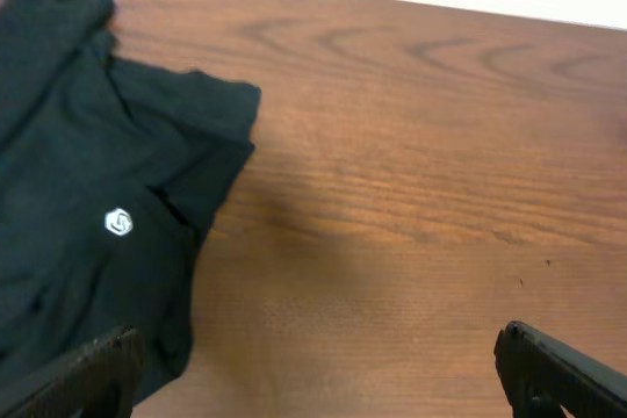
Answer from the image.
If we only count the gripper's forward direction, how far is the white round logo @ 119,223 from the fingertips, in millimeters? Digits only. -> 163
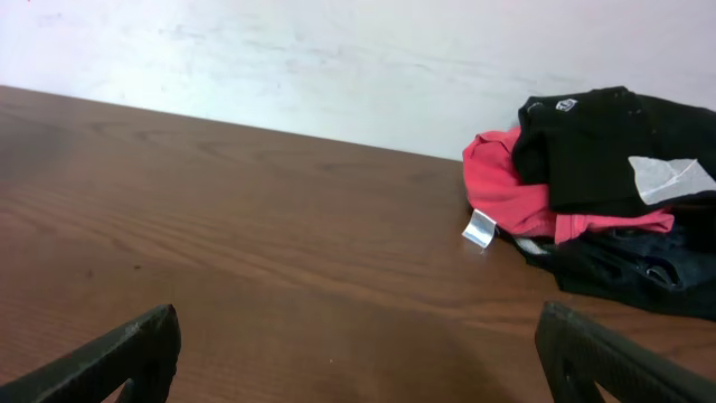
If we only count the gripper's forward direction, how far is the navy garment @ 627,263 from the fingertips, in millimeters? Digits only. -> 214
